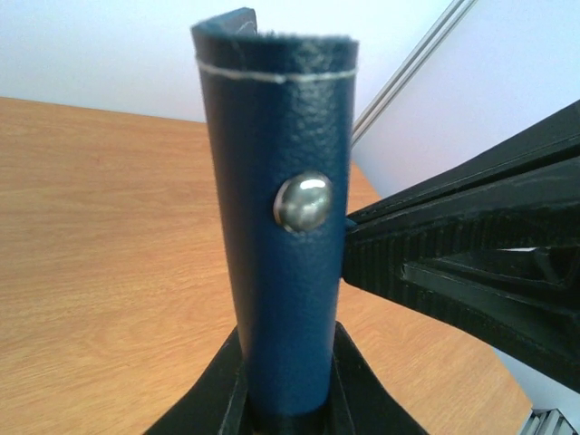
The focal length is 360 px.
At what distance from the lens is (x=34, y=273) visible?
349 mm

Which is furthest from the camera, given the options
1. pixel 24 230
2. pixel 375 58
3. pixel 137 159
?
pixel 375 58

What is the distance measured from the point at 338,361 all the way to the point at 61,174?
1.547 feet

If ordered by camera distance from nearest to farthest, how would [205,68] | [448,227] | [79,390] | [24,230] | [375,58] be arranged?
[205,68] → [448,227] → [79,390] → [24,230] → [375,58]

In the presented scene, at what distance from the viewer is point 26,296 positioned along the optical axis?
0.332 meters

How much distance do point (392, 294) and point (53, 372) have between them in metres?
0.337

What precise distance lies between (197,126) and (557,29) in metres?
0.669

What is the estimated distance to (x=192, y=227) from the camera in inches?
19.37

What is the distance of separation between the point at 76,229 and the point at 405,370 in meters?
0.490

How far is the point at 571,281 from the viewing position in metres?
0.092

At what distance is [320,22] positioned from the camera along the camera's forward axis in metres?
0.620

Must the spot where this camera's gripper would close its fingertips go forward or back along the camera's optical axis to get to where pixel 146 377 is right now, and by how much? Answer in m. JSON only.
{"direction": "forward", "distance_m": 0.246}

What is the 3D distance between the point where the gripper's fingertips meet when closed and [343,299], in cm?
48.5

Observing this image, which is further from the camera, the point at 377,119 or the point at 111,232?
the point at 377,119

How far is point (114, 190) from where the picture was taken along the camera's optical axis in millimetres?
462

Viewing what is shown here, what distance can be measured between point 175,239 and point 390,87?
2.118 feet

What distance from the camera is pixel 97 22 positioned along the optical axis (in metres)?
0.454

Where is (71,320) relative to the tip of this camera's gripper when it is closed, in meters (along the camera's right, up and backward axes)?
(-0.209, -0.068, -0.244)

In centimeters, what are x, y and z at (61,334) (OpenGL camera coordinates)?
(-21.0, -11.2, -32.7)

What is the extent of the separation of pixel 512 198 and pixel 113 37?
550mm

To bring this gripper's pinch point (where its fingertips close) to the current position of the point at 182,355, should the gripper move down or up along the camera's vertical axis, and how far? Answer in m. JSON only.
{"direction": "down", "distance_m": 0.115}

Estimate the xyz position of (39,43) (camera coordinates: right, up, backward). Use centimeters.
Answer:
(-31.1, 21.6, -44.2)

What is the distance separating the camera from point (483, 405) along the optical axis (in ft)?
1.878

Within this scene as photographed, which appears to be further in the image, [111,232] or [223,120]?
[111,232]

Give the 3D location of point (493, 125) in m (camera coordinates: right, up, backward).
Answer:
(0.416, 0.180, -0.709)

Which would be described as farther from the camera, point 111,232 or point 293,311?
point 111,232

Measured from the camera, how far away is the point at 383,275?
0.285 feet
